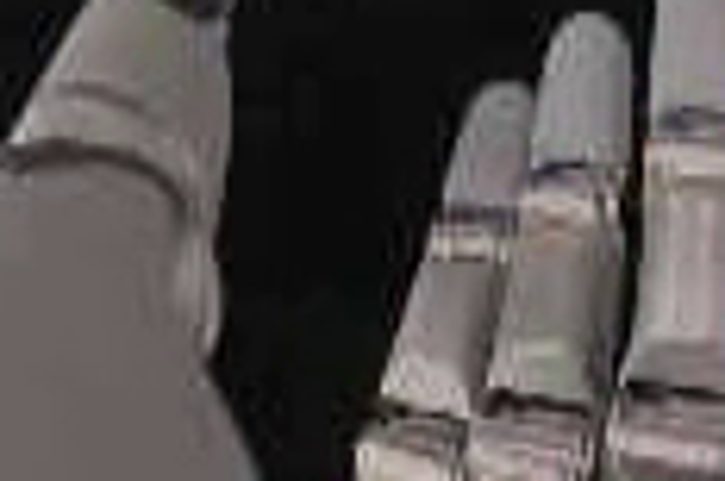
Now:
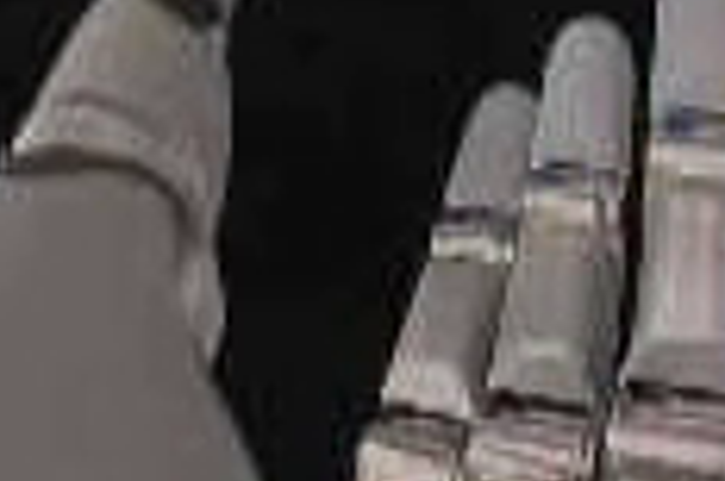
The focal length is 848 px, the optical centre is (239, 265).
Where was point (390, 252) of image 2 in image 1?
[404, 187]
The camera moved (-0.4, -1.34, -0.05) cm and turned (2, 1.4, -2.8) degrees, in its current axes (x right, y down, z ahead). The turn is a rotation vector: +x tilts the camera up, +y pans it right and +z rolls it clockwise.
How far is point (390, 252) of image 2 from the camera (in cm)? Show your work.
Same point in image 1: (404, 187)
Lens distortion: too large to triangulate
Estimated depth ≈ 74.8 cm
